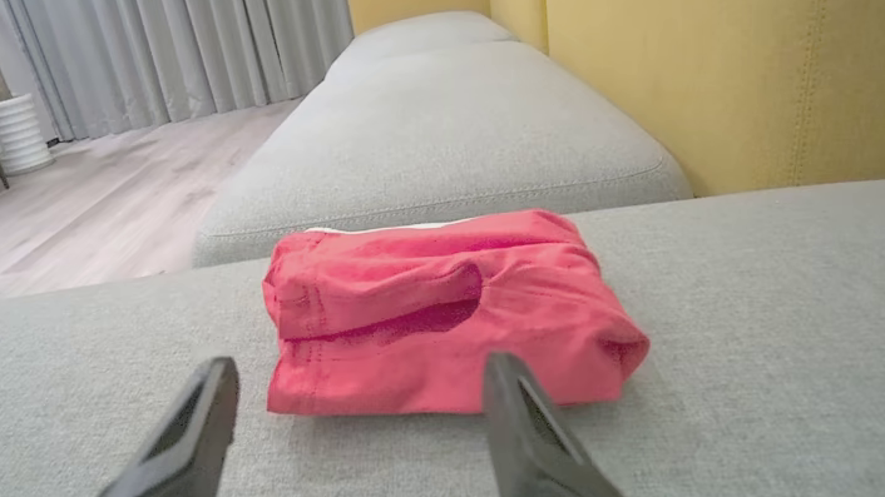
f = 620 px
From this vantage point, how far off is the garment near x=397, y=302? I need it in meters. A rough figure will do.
0.24

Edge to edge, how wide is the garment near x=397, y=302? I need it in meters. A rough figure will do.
0.13

